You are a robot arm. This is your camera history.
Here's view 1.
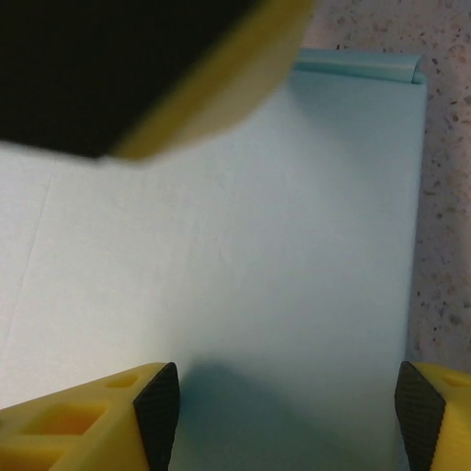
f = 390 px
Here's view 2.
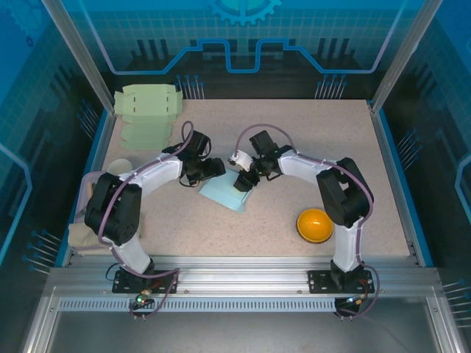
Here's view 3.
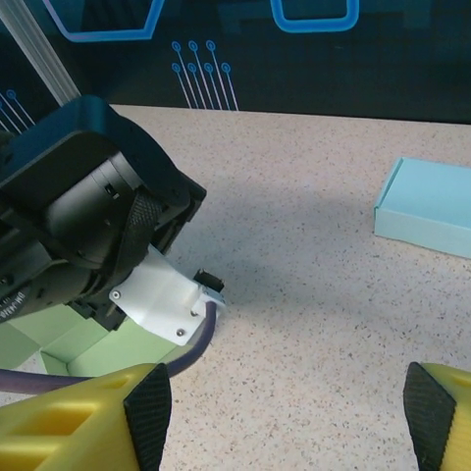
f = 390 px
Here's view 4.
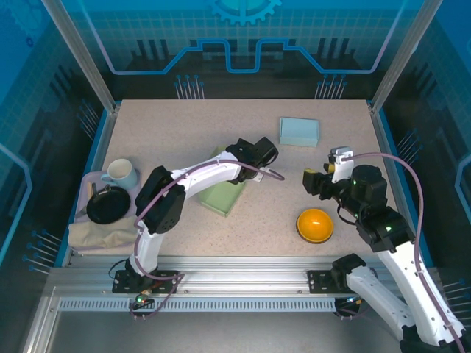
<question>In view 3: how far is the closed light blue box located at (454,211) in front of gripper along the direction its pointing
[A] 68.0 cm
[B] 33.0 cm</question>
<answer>B</answer>
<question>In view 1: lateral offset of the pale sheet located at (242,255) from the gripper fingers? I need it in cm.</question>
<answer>1.3 cm to the left</answer>
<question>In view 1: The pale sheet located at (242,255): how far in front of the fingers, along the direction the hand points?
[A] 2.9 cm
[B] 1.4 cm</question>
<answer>A</answer>
